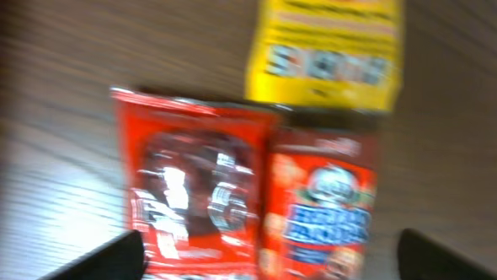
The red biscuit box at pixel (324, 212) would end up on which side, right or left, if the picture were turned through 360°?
right
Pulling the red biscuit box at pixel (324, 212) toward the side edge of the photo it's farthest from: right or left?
left
